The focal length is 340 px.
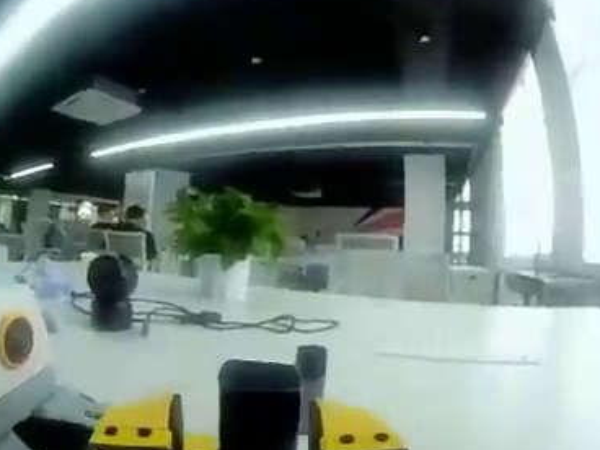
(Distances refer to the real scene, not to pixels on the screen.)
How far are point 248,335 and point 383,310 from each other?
48.7 cm

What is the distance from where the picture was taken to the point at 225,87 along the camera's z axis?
3481mm

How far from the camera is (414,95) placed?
3525mm

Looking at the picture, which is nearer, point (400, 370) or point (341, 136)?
point (400, 370)

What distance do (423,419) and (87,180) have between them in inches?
214.56

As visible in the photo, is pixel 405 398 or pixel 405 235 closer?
pixel 405 398

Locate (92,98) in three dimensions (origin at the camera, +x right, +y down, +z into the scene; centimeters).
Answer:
(-224.3, -143.1, 312.6)

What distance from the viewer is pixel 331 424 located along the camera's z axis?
8.5 cm

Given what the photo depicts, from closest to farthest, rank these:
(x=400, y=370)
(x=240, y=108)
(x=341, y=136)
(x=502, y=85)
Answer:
(x=400, y=370), (x=502, y=85), (x=240, y=108), (x=341, y=136)

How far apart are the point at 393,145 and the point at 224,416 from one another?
16.298 ft

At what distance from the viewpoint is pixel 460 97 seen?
3493 millimetres

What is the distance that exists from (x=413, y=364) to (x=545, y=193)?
270.2cm

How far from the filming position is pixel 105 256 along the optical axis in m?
0.52

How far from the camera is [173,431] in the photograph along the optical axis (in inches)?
3.09

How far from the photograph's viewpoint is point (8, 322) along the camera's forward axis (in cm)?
10.5

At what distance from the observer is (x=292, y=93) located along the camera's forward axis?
142.95 inches

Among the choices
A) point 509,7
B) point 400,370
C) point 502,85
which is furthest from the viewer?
point 502,85

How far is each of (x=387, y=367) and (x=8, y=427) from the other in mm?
469

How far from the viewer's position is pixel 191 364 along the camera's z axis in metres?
0.42

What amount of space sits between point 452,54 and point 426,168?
2.13 metres

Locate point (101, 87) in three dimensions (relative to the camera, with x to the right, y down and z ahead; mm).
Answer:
(-2044, -1492, 3008)

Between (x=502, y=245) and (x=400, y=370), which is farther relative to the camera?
(x=502, y=245)

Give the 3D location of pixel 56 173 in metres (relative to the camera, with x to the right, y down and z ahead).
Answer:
(-3.725, -0.837, 4.333)
